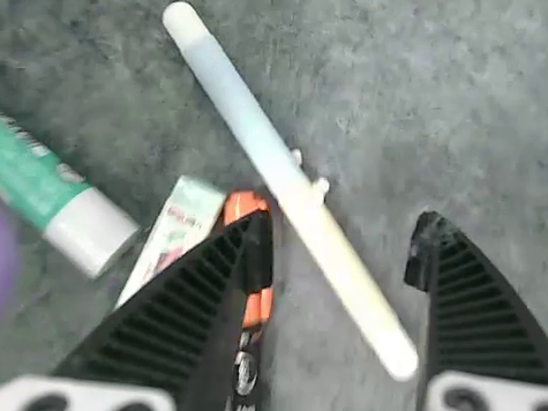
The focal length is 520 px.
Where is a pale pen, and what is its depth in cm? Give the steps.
Location: (277, 171)
Edge pixels: (173, 2), (413, 373)
Size in the image = √((413 − 173)² + (373 − 2)²) = 442 px
Actual size ≈ 15.0 cm
Distance from the camera = focal length × actual size ÷ size in the image = 520 × 15.0 ÷ 442 = 17.6 cm
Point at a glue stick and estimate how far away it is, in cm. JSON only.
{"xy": [17, 177], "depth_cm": 16.3}
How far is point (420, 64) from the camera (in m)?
0.184
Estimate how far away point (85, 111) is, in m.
0.184
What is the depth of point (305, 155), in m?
0.183
